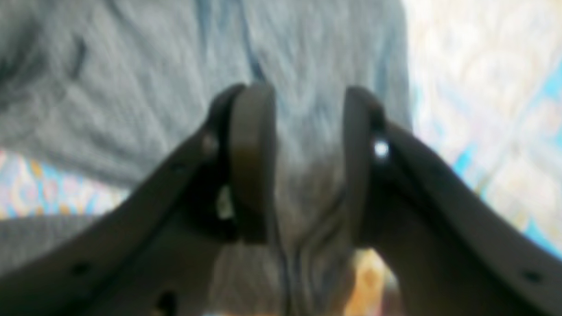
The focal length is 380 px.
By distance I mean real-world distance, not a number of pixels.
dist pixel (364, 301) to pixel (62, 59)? 267 millimeters
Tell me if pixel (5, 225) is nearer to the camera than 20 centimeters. no
